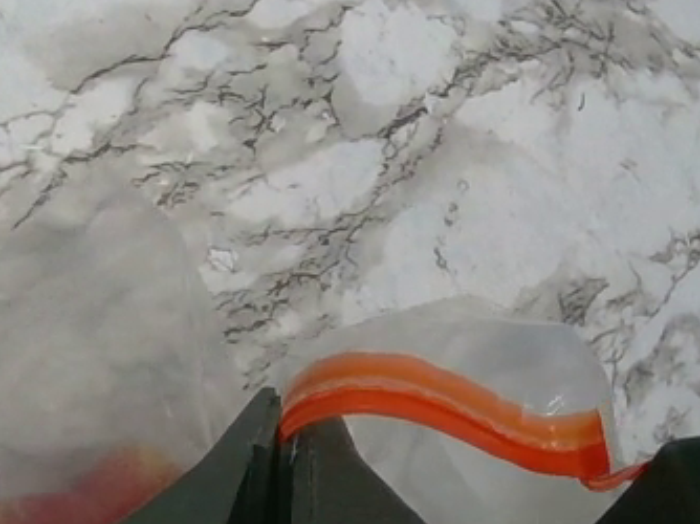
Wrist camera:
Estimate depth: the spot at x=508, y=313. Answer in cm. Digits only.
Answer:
35.6
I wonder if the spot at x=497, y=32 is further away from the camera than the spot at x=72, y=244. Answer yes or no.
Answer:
yes
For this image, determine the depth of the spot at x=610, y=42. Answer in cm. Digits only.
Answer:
43.5
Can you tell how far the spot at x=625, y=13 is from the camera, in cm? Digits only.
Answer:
44.9
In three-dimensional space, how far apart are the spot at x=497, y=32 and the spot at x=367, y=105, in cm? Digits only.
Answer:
9.2
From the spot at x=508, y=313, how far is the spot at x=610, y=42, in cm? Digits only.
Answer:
17.1
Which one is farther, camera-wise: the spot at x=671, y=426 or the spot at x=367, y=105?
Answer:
spot at x=671, y=426
